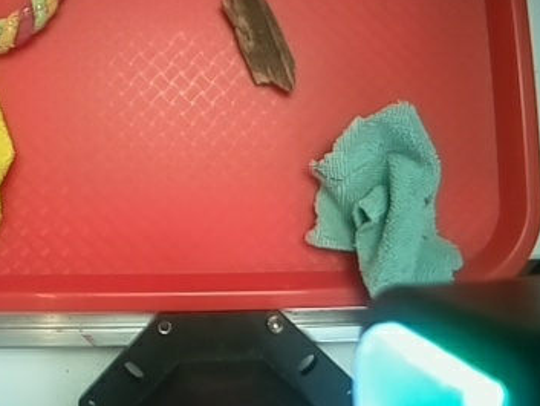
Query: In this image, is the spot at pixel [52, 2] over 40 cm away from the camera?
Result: No
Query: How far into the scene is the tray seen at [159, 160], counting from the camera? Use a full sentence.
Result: The tray seen at [159, 160] is at a depth of 27.7 cm.
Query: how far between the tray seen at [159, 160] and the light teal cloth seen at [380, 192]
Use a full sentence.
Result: As the crow flies, the tray seen at [159, 160] to the light teal cloth seen at [380, 192] is 12.3 cm.
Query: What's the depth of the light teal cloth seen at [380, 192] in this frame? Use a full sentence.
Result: Along the camera's viewing axis, the light teal cloth seen at [380, 192] is 29.2 cm out.
